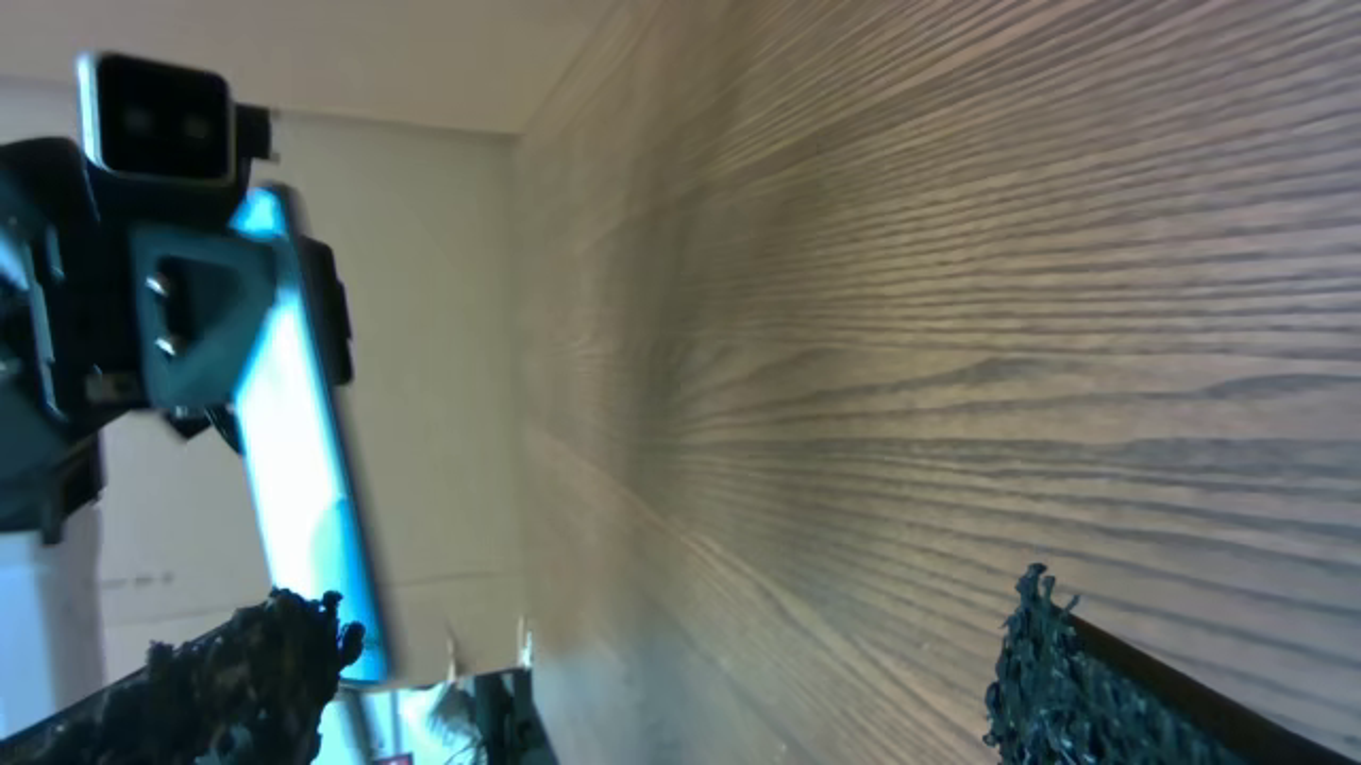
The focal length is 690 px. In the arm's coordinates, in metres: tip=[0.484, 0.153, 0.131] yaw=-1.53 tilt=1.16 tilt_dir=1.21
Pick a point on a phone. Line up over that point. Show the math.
Phone: pixel (290, 417)
Going straight down, the gripper lands at: (1245, 520)
Gap right in the picture ≈ -0.159 m
Gap up in the picture ≈ 0.016 m
Picture right, in the arm's axes = (cos(yaw), sin(yaw)) = (cos(-1.53), sin(-1.53)) = (0.041, -0.999)
Picture up, in the arm's axes = (-sin(yaw), cos(yaw)) = (0.999, 0.041)
Move = gap right * picture right + gap up * picture up = -0.159 * (0.041, -0.999) + 0.016 * (0.999, 0.041) = (0.009, 0.159) m
New position = tip + move = (0.484, 0.153) + (0.009, 0.159) = (0.493, 0.312) m
Length of the move = sqrt(0.009^2 + 0.159^2) = 0.159 m
Lined up already (within 0.02 m)? 0.159 >= 0.02, so no
